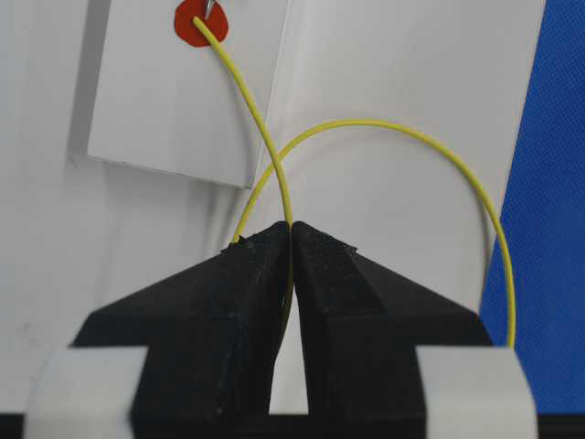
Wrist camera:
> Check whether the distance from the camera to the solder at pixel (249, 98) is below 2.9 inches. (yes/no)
No
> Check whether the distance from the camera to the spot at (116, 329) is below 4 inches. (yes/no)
Yes
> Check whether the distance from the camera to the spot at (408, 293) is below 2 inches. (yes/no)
No
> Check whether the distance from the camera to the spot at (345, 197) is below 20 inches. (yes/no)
Yes
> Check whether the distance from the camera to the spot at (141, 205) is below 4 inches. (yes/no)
No
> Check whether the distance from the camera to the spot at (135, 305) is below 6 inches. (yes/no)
Yes
